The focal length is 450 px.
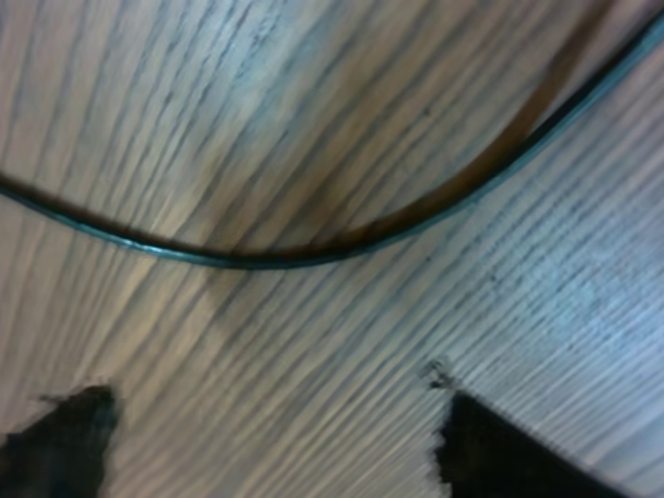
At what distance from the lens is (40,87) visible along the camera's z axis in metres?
0.123

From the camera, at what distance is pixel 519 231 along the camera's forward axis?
134 mm

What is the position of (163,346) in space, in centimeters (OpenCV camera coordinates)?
(-6.1, 3.5, 15.7)

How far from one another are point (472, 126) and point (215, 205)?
76 mm

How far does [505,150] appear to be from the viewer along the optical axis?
0.410 feet

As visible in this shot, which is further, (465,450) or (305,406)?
(305,406)

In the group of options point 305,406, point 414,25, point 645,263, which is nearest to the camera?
point 414,25

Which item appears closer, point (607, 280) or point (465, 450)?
point (465, 450)

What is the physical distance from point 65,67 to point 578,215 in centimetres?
15.1

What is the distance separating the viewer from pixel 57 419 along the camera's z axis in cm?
7.0

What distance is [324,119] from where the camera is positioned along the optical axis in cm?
12.4

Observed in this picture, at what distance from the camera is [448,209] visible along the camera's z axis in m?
0.132

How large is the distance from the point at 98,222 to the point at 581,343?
0.158m

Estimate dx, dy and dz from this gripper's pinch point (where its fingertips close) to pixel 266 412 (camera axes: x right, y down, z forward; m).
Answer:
(-0.014, 0.027, 0.072)

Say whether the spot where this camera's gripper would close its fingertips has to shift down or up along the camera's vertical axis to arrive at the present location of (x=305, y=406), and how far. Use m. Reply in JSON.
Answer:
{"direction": "down", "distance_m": 0.023}

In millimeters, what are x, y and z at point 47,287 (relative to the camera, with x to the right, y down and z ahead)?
(-101, 14, 150)

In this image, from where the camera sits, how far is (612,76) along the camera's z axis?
0.384 ft

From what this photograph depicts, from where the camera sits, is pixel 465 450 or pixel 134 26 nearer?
pixel 465 450

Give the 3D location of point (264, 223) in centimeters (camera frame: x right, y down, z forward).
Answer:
(-2.1, -0.8, 13.6)

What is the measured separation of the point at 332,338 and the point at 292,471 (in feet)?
0.216

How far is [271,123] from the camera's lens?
0.409 feet

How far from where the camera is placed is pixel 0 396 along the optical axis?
17.2cm

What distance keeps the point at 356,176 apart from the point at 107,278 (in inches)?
3.59

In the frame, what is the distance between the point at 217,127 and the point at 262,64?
0.022m

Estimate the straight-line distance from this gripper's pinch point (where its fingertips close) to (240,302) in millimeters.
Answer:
60

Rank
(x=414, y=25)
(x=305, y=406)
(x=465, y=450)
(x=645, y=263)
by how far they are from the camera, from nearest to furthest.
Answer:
(x=465, y=450) → (x=414, y=25) → (x=645, y=263) → (x=305, y=406)

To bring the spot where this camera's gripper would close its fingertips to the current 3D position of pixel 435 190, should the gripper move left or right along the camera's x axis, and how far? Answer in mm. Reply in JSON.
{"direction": "right", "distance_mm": 39}
